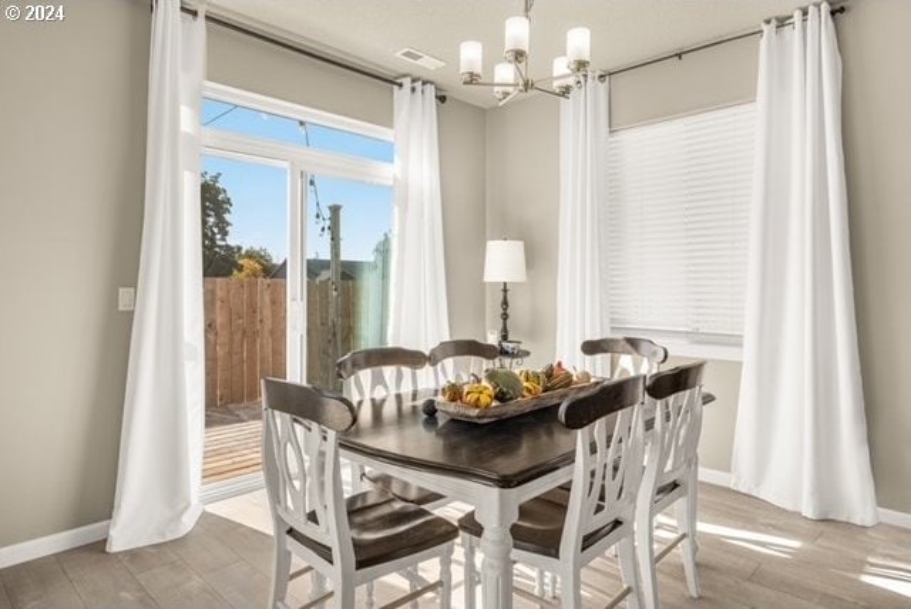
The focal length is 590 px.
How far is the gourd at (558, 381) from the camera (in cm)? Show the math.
Endpoints: (544, 385), (572, 377)
True size: about 12.4 cm
Apparent size = sqrt((572 - 544)^2 + (385 - 377)^2) = 29 px
Depth = focal length * true size / apparent size = 590 * 12.4 / 29 = 252.3 cm
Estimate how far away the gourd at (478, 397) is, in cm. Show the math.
Endpoints: (461, 396), (495, 396)
True size: about 12.0 cm
Apparent size = 495 - 461 = 34 px
Depth = focal length * true size / apparent size = 590 * 12.0 / 34 = 208.2 cm
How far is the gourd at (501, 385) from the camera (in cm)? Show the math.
Endpoints: (486, 380), (521, 381)
True size: about 13.6 cm
Apparent size = sqrt((521 - 486)^2 + (381 - 380)^2) = 35 px
Depth = focal length * true size / apparent size = 590 * 13.6 / 35 = 229.3 cm
